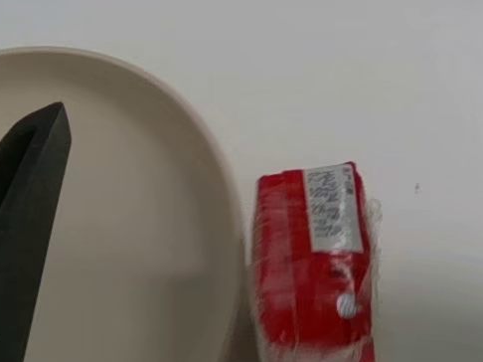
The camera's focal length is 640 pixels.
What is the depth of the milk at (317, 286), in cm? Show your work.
Real size ≈ 3.3 cm
Edge pixels: (253, 288), (372, 285)
Apparent size = sqrt((372 - 253)^2 + (288 - 285)^2) = 119 px
Distance from the camera = focal length * real size / apparent size = 640 * 3.3 / 119 = 17.7 cm
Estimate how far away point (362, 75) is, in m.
0.299
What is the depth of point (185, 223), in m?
0.270
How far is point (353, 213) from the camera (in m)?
0.182
